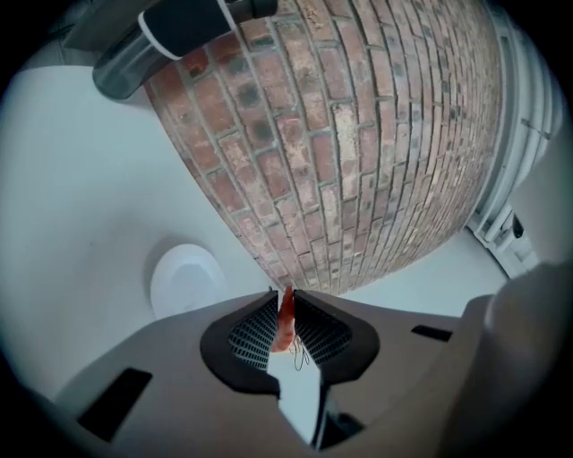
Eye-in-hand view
Question: I want to know how far the red-orange shrimp seen at (285, 319) is from the camera.
Answer: around 97 millimetres

Question: depth of the reddish-brown brick wall seen at (358, 135)
Answer: around 238 millimetres

Question: Estimate how far from the lens the surface at (270, 213) is.
Answer: around 337 millimetres

Question: The surface at (291, 146) — depth?
Answer: around 241 millimetres

Question: distance camera the surface at (307, 188)
Answer: around 306 millimetres

Question: Guess how far the surface at (293, 162) is from the lens.
Answer: around 263 millimetres

Question: i need the depth for the surface at (389, 210)
Answer: around 398 millimetres

